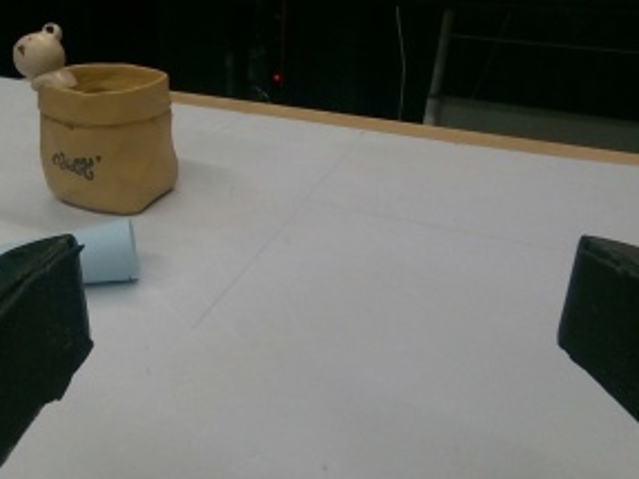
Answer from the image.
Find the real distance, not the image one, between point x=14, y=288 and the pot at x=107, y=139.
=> It's about 22.4 cm.
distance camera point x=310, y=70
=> The camera is 182.9 cm from point x=310, y=70.
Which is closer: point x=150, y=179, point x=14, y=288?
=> Point x=14, y=288, it seems.
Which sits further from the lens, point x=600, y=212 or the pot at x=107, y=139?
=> Point x=600, y=212, I'd say.
